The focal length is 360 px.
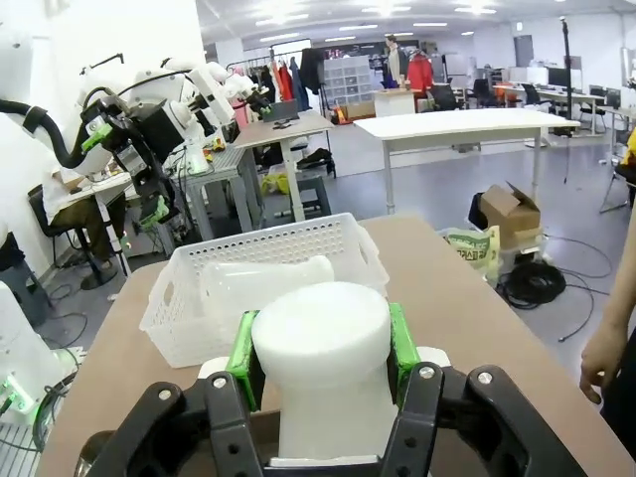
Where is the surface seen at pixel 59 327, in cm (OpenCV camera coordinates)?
(-180.2, 55.7, 200.0)

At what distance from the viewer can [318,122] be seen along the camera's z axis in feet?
7.185

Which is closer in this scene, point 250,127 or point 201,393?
point 201,393

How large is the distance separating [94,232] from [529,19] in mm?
6763

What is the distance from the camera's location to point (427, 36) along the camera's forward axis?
5.017 m

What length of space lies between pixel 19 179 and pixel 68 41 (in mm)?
1697

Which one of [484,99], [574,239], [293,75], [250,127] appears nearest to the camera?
[574,239]

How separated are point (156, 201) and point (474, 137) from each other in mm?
1528

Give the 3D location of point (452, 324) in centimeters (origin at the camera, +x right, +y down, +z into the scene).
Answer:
(15.8, 9.1, 40.1)

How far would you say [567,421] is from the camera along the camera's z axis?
244mm

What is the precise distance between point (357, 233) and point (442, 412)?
0.417m

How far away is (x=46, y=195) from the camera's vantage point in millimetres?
2116

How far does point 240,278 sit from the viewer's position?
0.418 metres

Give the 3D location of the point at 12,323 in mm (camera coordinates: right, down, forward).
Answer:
(-564, 141, 479)

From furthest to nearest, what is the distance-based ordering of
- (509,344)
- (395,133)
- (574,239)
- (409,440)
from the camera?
(574,239) > (395,133) > (509,344) > (409,440)

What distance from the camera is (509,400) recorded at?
3.29 inches

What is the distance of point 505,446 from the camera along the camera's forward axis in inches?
3.04

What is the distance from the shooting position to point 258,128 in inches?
93.11

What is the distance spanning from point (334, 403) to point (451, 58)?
608.6 centimetres

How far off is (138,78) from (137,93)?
2.0 centimetres

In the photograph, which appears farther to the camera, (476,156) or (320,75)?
(476,156)

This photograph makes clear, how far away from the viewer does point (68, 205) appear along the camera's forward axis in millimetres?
2075

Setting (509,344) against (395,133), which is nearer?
(509,344)
